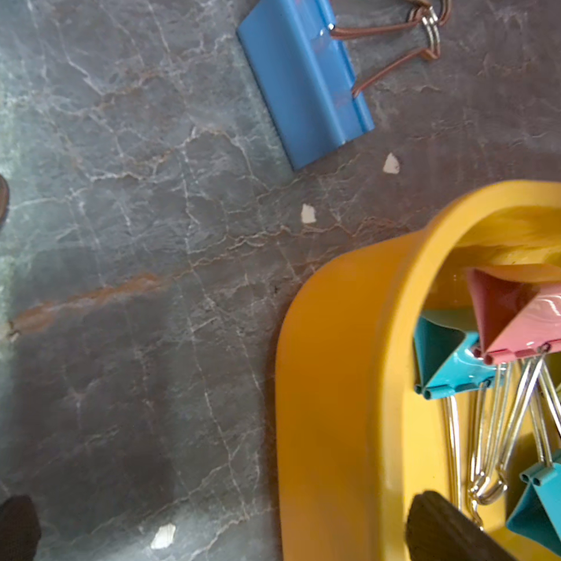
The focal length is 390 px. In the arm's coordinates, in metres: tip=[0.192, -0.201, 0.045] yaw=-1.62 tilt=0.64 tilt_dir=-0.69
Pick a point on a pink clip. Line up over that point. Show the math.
Pink clip: at (533, 301)
Where the gripper would land: (180, 461)
Offset right in the image ≈ 0.112 m
Offset up in the image ≈ 0.049 m
Image right, in the arm's axes = (cos(yaw), sin(yaw)) = (cos(-1.62), sin(-1.62)) = (-0.049, -0.999)
Image up, in the arm's axes = (-sin(yaw), cos(yaw)) = (0.999, -0.049)
Move = offset right × image right + offset up × image up = 0.112 × (-0.049, -0.999) + 0.049 × (0.999, -0.049) = (0.043, -0.114) m
Target = tip + move = (0.192, -0.201) + (0.043, -0.114) = (0.235, -0.315) m
Length of the move = √(0.043² + (-0.114)²) = 0.122 m
Already lined up (within 0.02 m)? 0.122 ≥ 0.02, so no
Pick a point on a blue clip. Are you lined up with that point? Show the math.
Blue clip: at (302, 67)
Where the gripper would land: (180, 461)
Offset right in the image ≈ 0.037 m
Offset up in the image ≈ 0.121 m
Image right, in the arm's axes = (cos(yaw), sin(yaw)) = (cos(-1.62), sin(-1.62)) = (-0.049, -0.999)
Image up, in the arm's axes = (-sin(yaw), cos(yaw)) = (0.999, -0.049)
Move = offset right × image right + offset up × image up = 0.037 × (-0.049, -0.999) + 0.121 × (0.999, -0.049) = (0.119, -0.043) m
Target = tip + move = (0.192, -0.201) + (0.119, -0.043) = (0.311, -0.244) m
Length of the move = √(0.119² + (-0.043)²) = 0.127 m
Lined up (within 0.02 m)? 0.127 ≥ 0.02, so no
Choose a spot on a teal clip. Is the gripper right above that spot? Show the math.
Teal clip: at (452, 373)
Where the gripper would land: (180, 461)
Offset right in the image ≈ 0.107 m
Offset up in the image ≈ 0.022 m
Image right, in the arm's axes = (cos(yaw), sin(yaw)) = (cos(-1.62), sin(-1.62)) = (-0.049, -0.999)
Image up, in the arm's axes = (-sin(yaw), cos(yaw)) = (0.999, -0.049)
Move = offset right × image right + offset up × image up = 0.107 × (-0.049, -0.999) + 0.022 × (0.999, -0.049) = (0.017, -0.108) m
Target = tip + move = (0.192, -0.201) + (0.017, -0.108) = (0.209, -0.309) m
Length of the move = √(0.017² + (-0.108)²) = 0.109 m
Lined up (within 0.02 m)? 0.109 ≥ 0.02, so no
